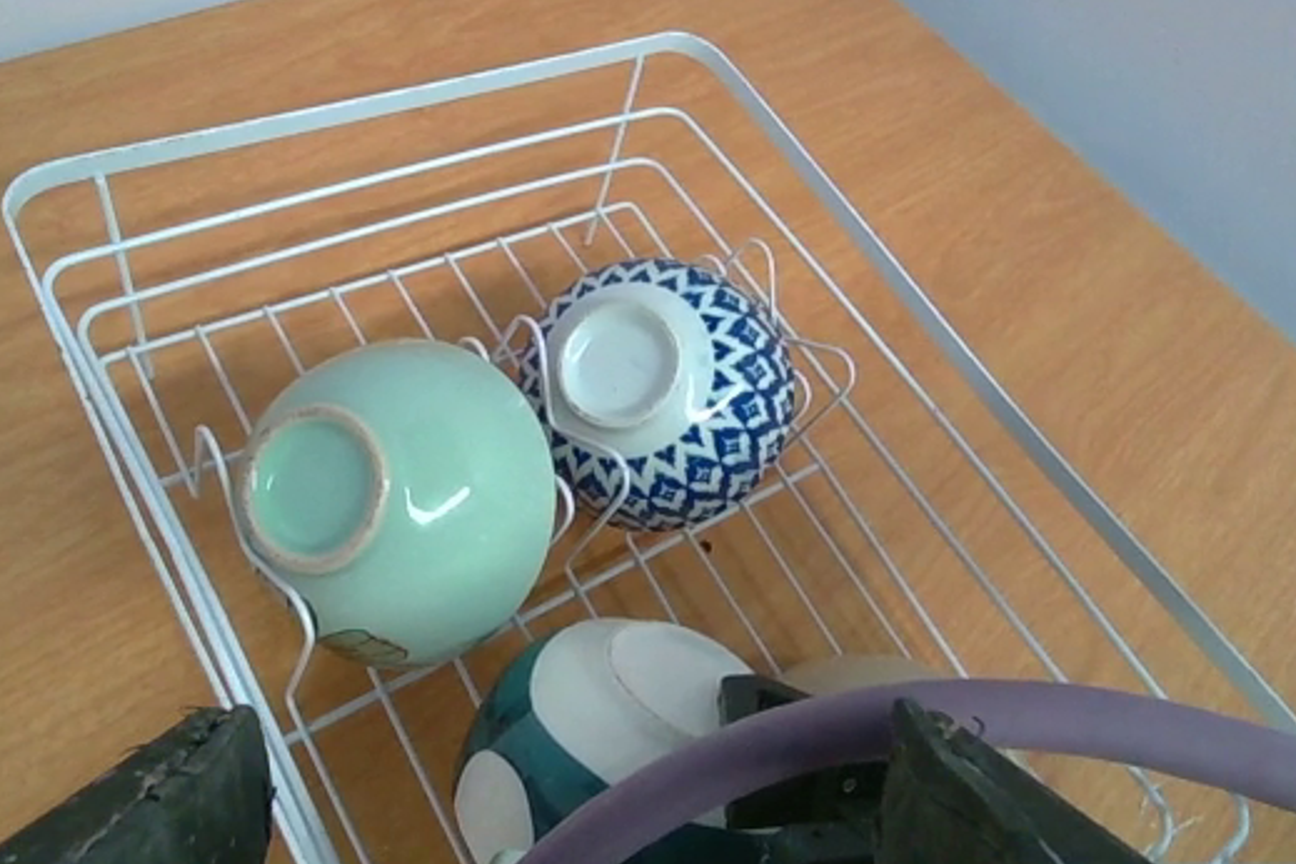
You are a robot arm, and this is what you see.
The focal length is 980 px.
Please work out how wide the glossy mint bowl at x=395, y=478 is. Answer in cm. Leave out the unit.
10.0
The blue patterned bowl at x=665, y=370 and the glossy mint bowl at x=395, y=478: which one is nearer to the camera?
glossy mint bowl
